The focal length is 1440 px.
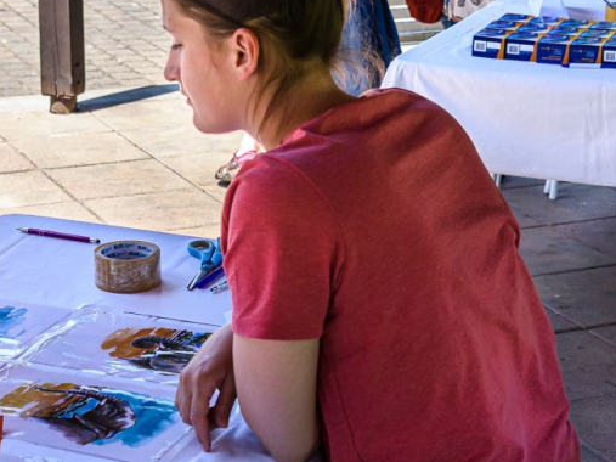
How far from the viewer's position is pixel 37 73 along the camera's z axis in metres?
6.94

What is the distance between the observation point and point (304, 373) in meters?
1.67

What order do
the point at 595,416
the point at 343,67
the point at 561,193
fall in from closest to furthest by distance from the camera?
the point at 343,67 → the point at 595,416 → the point at 561,193

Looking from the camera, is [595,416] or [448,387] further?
[595,416]

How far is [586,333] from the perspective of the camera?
4089 mm

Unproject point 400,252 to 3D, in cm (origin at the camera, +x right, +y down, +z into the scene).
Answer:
(10, 2, 165)

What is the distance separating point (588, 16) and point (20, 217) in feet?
6.98

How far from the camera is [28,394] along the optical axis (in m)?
1.88

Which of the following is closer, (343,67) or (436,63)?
(343,67)

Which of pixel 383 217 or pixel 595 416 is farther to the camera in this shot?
pixel 595 416

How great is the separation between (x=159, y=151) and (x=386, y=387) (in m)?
4.02

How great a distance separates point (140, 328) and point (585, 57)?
1843mm

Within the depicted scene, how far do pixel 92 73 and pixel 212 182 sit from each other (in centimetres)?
181

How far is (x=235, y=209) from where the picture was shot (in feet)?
5.42

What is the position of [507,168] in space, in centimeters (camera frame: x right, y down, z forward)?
(50, -16, 362)

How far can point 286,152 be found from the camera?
1.65 m

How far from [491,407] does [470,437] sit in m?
0.04

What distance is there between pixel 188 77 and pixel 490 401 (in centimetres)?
54

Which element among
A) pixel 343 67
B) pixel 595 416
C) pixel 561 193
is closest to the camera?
pixel 343 67

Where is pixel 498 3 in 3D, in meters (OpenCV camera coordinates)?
(0.59, -0.70, 4.44)

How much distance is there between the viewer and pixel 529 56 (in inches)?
144

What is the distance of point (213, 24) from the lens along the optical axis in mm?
1757

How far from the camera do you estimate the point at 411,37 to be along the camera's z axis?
7245mm
